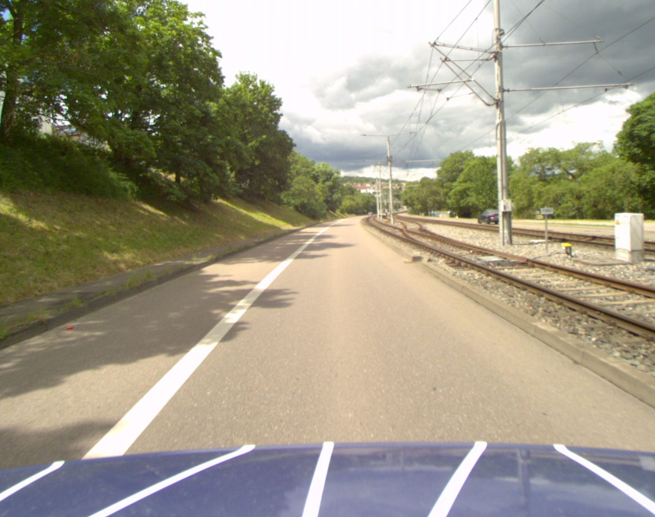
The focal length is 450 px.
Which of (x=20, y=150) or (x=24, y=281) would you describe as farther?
(x=20, y=150)

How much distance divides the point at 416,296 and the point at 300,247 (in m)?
13.3

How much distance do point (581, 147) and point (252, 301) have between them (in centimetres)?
6212

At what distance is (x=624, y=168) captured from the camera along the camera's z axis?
48661 mm

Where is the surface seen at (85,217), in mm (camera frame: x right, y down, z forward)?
(-8317, -1437, 15423)

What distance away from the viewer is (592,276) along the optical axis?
997cm

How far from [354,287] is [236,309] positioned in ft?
9.72

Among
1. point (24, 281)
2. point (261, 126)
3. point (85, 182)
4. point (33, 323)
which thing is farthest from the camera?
point (261, 126)

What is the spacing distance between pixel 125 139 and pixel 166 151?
892cm

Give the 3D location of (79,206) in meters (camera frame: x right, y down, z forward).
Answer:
(-9.14, -1.95, 16.50)

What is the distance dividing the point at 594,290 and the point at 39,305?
1029 centimetres

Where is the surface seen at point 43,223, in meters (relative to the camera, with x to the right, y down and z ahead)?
(-8.14, -1.03, 12.88)

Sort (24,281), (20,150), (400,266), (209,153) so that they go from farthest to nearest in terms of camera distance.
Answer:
(209,153) → (20,150) → (400,266) → (24,281)

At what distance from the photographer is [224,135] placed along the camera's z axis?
2628 cm

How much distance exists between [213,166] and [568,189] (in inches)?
1643

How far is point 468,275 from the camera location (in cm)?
1140

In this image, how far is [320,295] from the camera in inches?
366

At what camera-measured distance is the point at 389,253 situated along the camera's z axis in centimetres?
1762

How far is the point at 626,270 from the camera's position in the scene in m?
10.3

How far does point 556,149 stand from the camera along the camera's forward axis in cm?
5483

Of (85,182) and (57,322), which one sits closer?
(57,322)

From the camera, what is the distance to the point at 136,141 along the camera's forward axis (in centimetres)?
1747

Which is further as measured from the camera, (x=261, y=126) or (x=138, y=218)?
(x=261, y=126)
